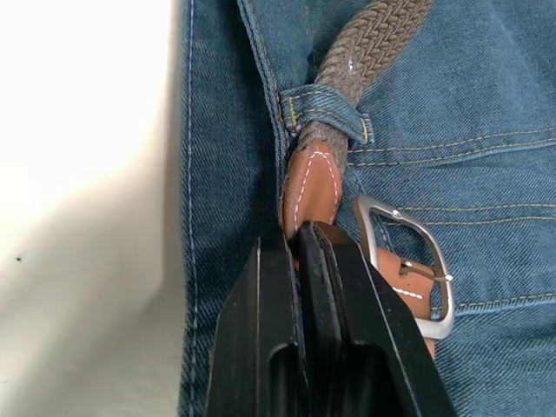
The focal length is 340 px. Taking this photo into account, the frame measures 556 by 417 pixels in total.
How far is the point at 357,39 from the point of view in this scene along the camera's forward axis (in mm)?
118

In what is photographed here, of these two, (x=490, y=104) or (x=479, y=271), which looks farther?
(x=490, y=104)

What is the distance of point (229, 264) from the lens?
10.1 cm

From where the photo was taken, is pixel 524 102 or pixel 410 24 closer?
pixel 410 24

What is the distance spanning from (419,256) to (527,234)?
55 millimetres

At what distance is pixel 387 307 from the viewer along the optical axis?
63 mm

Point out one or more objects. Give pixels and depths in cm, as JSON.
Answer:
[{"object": "silver buckle", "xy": [435, 328], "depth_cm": 9.4}]

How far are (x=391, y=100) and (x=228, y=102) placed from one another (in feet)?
0.232

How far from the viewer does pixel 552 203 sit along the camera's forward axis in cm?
14.5

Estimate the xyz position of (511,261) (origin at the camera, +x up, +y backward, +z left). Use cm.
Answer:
(-2.1, -12.7, -8.8)

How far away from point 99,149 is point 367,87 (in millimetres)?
101

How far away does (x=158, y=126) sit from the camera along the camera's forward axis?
127 millimetres

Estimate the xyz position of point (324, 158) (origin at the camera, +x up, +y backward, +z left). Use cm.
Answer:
(1.3, -9.8, -1.4)

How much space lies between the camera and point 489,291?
0.118 meters

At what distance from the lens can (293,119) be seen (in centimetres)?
9.9

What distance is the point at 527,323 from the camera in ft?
0.388

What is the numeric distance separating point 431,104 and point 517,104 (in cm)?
5.3

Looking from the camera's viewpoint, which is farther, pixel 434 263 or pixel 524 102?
pixel 524 102
